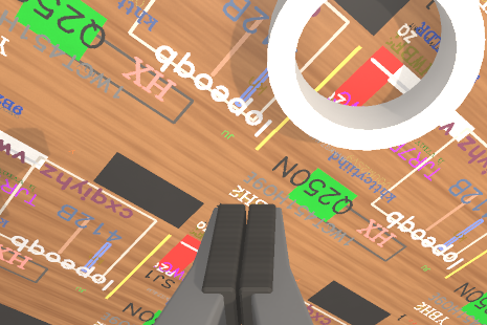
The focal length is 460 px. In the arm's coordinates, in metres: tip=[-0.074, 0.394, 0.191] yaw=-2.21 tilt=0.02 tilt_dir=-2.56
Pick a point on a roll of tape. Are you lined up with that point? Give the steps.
Roll of tape: pixel (414, 103)
Going straight down, the gripper lands at: (265, 26)
Error right in the picture ≈ 0.077 m
Error up in the picture ≈ -0.036 m
Picture right, in the arm's axes = (cos(yaw), sin(yaw)) = (cos(-2.21), sin(-2.21)) = (-0.597, -0.803)
Picture up, in the arm's axes = (-sin(yaw), cos(yaw)) = (0.803, -0.597)
Move = error right × picture right + error up × picture up = 0.077 × (-0.597, -0.803) + (-0.036) × (0.803, -0.597) = (-0.075, -0.040) m
Goal = tip + move = (-0.074, 0.394) + (-0.075, -0.040) = (-0.149, 0.354) m
Length of the move = √((-0.075)² + (-0.040)²) = 0.085 m
Lined up (within 0.02 m)? 0.085 ≥ 0.02, so no
